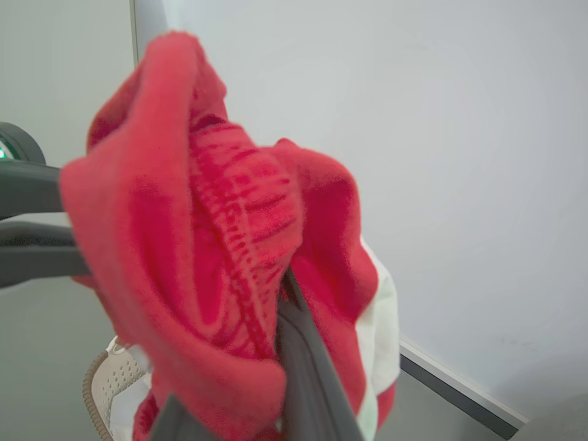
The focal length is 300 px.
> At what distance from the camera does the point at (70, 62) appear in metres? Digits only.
0.642
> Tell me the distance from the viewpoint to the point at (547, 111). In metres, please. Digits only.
0.422
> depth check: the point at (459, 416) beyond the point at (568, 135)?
Yes.
